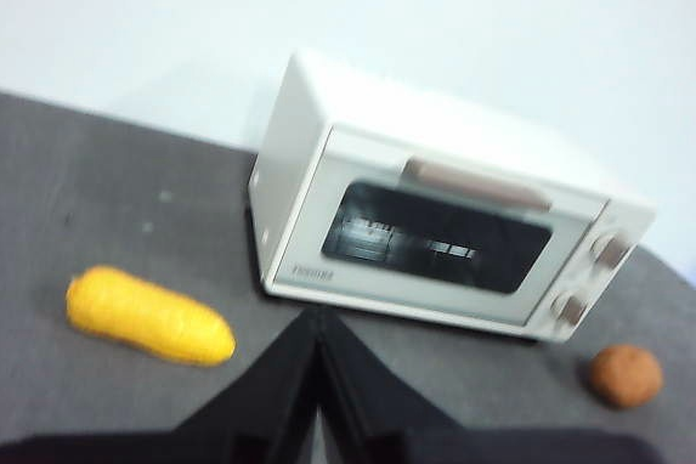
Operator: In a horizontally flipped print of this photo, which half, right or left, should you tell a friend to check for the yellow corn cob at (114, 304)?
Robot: right
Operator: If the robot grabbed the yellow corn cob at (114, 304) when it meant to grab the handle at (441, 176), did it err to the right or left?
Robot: left
